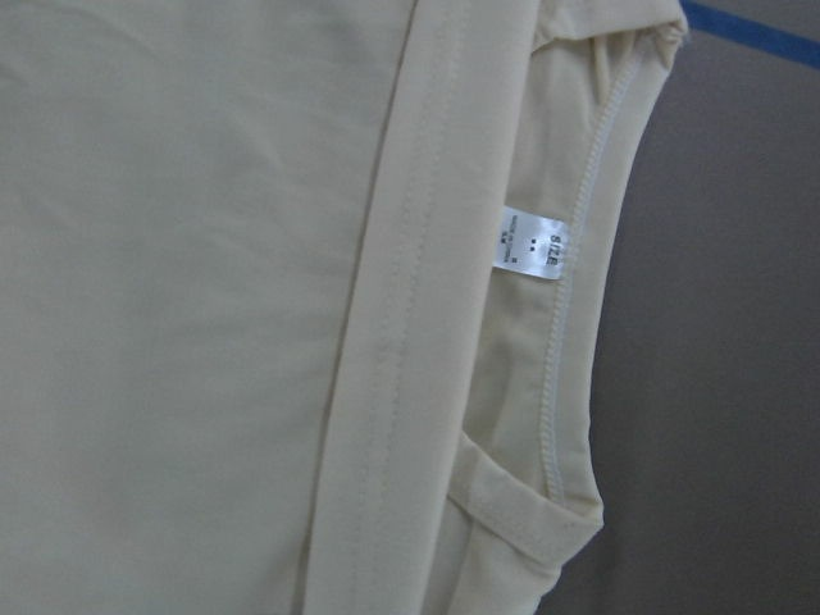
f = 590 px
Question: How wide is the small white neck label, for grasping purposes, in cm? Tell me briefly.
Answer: The width across the small white neck label works out to 2.4 cm.

